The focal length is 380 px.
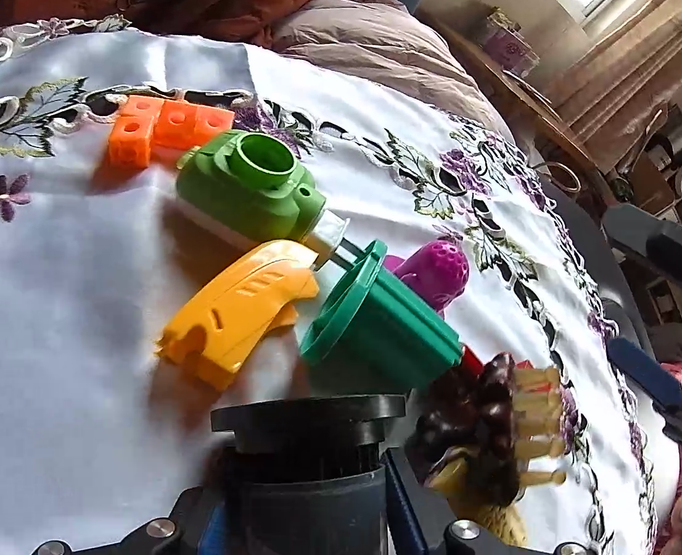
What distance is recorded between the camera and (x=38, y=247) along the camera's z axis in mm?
118

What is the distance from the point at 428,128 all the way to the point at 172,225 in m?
0.29

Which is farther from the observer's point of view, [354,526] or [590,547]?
[590,547]

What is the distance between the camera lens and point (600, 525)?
0.20m

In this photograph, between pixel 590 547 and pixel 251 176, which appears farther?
pixel 590 547

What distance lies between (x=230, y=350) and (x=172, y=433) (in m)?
0.04

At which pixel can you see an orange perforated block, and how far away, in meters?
(165,131), 0.167 meters

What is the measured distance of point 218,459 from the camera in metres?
0.11

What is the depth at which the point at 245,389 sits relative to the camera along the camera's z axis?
133 mm

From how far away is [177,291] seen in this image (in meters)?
0.14

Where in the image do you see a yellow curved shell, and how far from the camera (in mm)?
(239, 310), 124 mm

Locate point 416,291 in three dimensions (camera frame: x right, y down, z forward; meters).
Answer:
(0.037, 0.006, 0.184)

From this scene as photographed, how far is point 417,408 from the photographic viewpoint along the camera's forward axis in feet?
0.56

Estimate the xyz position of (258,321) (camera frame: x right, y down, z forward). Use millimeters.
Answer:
(-28, 15, 126)

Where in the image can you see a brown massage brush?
(481,431)

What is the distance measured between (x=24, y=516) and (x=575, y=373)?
0.37 meters

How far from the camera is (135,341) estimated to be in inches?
4.77

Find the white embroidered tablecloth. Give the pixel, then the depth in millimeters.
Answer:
(11, 307), 101 millimeters

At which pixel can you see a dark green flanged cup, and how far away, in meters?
(376, 326), 0.151 meters

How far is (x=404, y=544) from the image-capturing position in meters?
0.07

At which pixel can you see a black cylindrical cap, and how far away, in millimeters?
(310, 480), 84 millimeters

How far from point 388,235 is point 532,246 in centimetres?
20.3

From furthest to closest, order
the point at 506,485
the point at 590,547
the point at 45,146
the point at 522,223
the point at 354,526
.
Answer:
the point at 522,223, the point at 590,547, the point at 45,146, the point at 506,485, the point at 354,526
